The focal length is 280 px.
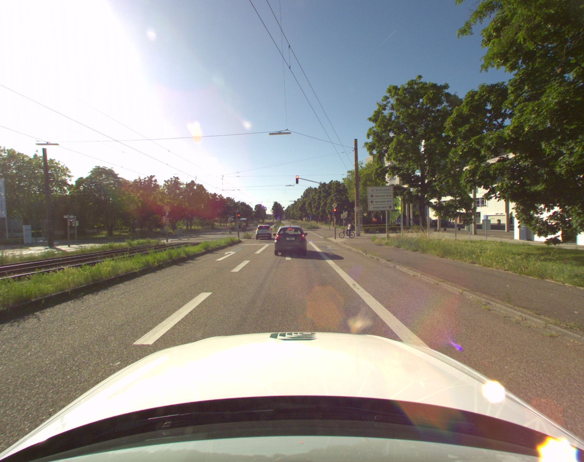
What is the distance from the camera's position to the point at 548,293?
5.71 meters

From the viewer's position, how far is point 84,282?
6790mm

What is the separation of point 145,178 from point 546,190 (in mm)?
58026

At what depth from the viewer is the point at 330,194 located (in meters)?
76.2

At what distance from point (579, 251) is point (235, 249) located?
21556mm

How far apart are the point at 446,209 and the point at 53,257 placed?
84.3 ft

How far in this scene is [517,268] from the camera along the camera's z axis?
27.0 ft

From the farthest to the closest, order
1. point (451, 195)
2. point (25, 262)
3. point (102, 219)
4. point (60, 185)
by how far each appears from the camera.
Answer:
point (60, 185) → point (102, 219) → point (451, 195) → point (25, 262)

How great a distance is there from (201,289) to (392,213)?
60998 mm

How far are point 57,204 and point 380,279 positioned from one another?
2486 inches

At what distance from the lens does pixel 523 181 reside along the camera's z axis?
8.19 meters

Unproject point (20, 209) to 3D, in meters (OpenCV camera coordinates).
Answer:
(-47.44, -3.74, 48.16)

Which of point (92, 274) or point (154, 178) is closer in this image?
point (92, 274)

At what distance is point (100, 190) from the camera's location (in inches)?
1846

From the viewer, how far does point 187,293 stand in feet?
20.6

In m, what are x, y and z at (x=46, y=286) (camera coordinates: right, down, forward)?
(-5.21, 1.16, 5.87)

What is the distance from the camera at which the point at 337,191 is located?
211 ft

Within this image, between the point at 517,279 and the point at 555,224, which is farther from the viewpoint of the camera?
the point at 555,224

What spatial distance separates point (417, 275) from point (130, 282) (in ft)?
27.0

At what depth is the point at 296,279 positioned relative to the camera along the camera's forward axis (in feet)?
25.5

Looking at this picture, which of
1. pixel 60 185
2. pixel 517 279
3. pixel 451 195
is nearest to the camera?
pixel 517 279

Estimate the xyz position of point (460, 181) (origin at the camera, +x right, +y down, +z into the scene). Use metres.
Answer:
(5.98, -1.74, 9.93)

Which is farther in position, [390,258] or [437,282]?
[390,258]
